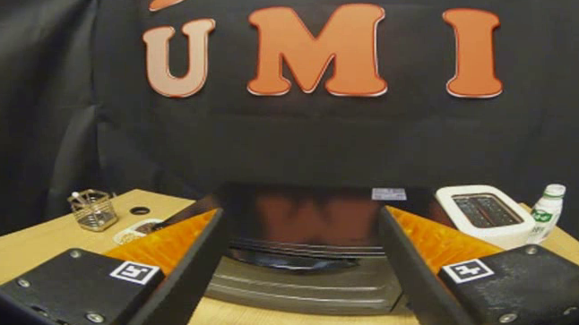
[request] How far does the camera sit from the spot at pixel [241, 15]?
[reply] From where the picture was taken, the spot at pixel [241, 15] is about 72.5 centimeters away.
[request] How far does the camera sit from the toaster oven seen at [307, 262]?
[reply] From where the picture was taken, the toaster oven seen at [307, 262] is about 30.6 centimeters away.
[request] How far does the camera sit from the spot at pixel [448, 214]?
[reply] From where the picture was taken, the spot at pixel [448, 214] is about 38.9 centimeters away.
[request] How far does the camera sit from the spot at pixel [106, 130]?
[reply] From where the picture was taken, the spot at pixel [106, 130] is about 98.3 centimeters away.
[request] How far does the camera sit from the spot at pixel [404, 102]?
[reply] From where the picture was taken, the spot at pixel [404, 102] is about 68.9 centimeters away.
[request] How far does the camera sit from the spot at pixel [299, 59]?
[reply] From where the picture was taken, the spot at pixel [299, 59] is about 72.2 centimeters away.
